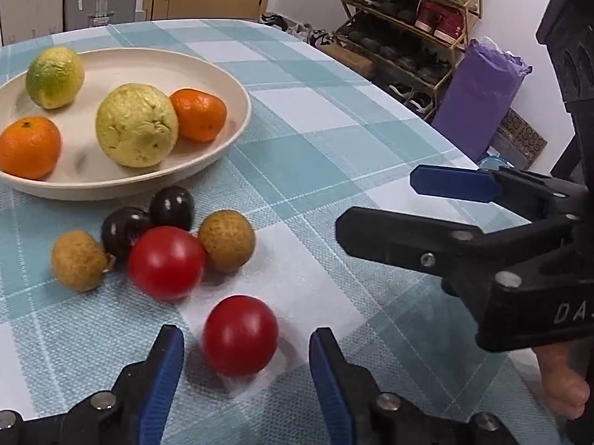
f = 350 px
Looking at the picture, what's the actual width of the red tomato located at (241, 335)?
0.028 m
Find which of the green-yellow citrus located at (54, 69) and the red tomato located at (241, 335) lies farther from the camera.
the green-yellow citrus
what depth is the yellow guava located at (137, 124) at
0.168 m
